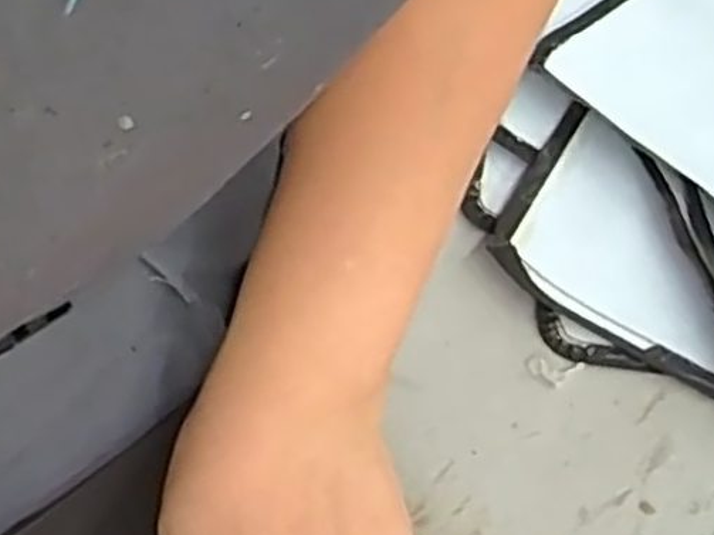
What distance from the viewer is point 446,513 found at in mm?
372

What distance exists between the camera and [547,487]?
375 millimetres

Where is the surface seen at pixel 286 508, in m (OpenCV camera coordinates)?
(-0.020, 0.068, 0.289)

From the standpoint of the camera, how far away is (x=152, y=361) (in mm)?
311

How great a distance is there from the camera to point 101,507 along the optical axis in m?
0.32

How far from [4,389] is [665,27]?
33.4cm

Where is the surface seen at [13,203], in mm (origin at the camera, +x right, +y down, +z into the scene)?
(-52, -10, 147)

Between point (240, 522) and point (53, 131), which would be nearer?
point (53, 131)

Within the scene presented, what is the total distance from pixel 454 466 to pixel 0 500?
165 millimetres

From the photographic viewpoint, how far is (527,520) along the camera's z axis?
368 mm

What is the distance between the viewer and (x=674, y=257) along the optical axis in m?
0.41

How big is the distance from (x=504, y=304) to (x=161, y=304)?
0.17 m

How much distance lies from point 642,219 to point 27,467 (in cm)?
26.5

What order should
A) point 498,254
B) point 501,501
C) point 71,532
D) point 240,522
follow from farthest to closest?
point 498,254 > point 501,501 > point 71,532 > point 240,522

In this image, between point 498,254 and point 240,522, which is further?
point 498,254

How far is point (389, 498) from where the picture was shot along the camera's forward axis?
0.31 meters

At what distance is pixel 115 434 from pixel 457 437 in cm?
13.6

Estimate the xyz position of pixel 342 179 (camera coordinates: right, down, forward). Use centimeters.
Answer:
(-0.4, -2.5, 27.2)

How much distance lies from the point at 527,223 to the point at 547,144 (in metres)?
0.04

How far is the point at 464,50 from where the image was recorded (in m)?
0.26

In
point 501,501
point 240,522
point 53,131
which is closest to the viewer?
point 53,131

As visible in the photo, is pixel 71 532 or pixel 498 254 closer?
pixel 71 532

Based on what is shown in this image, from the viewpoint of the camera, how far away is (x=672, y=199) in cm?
42.0
